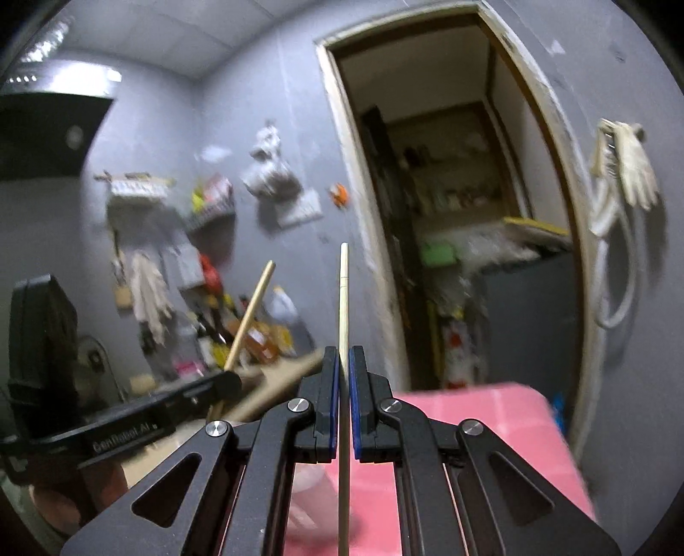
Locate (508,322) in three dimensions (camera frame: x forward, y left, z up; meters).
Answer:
(0.957, -0.730, -0.158)

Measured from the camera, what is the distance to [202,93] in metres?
1.034

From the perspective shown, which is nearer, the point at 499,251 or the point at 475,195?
the point at 499,251

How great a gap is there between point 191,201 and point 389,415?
4.212ft

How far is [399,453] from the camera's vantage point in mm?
64

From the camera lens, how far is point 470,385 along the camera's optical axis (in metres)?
1.587

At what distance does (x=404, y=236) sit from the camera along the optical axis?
1554 mm

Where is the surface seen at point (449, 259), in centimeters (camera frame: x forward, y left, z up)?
(176.5, -79.1, 18.5)

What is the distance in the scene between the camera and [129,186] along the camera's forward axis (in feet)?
2.179

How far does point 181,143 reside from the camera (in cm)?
98.5

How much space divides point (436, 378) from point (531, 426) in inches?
58.92

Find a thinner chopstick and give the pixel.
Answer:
(344,300)

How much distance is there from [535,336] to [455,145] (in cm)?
156.6

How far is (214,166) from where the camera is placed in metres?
1.032

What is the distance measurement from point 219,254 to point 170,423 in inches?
43.43

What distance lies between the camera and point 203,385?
14.0 cm

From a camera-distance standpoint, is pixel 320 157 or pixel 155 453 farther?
pixel 320 157

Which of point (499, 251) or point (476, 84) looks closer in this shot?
point (499, 251)
